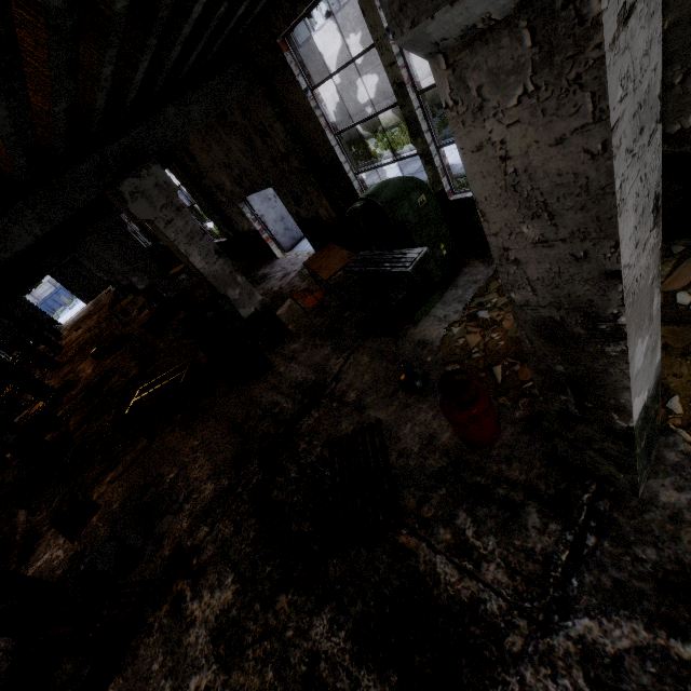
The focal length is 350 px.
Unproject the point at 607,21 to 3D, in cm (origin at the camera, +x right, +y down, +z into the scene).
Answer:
(74, -92, 98)

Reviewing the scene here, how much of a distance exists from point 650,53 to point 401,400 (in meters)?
3.89

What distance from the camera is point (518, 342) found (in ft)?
13.5

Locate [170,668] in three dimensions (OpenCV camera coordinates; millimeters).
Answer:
(-1913, 3526, 3768)

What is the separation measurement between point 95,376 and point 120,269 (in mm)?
4823

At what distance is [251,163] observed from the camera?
8.56 m

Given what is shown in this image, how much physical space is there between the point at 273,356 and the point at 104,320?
788 inches

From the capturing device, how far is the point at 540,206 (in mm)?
1459

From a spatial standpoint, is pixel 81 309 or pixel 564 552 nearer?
pixel 564 552

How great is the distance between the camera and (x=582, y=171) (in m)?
1.26

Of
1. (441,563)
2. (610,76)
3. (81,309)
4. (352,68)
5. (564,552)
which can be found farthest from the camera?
(81,309)

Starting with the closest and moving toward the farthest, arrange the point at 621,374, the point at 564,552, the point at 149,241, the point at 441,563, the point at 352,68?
the point at 621,374 < the point at 564,552 < the point at 441,563 < the point at 352,68 < the point at 149,241

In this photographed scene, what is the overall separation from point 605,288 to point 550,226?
0.39m

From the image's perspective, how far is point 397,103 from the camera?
5.03 meters

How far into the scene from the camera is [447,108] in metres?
1.39

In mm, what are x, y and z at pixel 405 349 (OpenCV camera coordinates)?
(925, 58, 5332)

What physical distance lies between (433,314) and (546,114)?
4414mm

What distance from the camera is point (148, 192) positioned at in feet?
17.7

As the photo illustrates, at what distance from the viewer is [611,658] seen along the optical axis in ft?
7.38

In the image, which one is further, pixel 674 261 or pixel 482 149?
pixel 674 261

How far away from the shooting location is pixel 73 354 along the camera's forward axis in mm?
19078

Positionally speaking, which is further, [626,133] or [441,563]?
[441,563]

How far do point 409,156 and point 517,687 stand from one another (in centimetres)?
642
